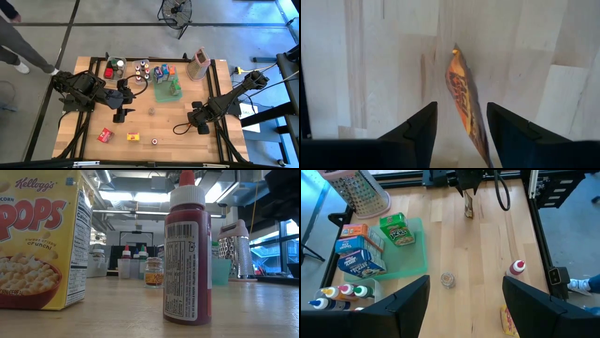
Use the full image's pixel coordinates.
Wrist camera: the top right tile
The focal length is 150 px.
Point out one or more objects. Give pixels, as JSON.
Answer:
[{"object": "thin orange packet", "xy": [465, 104]}]

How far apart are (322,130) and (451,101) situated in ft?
0.69

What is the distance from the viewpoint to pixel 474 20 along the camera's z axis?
0.18 meters

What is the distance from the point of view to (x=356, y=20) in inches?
7.51

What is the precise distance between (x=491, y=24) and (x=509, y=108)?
0.11 m

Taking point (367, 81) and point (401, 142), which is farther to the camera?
point (367, 81)

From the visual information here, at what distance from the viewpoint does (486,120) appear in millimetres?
207

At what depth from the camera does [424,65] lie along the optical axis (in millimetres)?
196

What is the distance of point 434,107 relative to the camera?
0.10 metres

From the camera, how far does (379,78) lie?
0.679ft

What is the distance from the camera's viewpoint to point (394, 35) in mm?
191

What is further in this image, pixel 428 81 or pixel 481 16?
pixel 428 81

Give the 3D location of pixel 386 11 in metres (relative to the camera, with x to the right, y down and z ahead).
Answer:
(-0.077, -0.087, 0.185)

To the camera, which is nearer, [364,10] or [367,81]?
[364,10]

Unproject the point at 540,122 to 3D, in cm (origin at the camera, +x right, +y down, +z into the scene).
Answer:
(12.0, 5.2, 20.1)

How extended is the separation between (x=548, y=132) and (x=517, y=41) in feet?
0.46

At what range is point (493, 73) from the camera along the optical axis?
0.627 ft

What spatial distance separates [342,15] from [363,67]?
0.227 ft
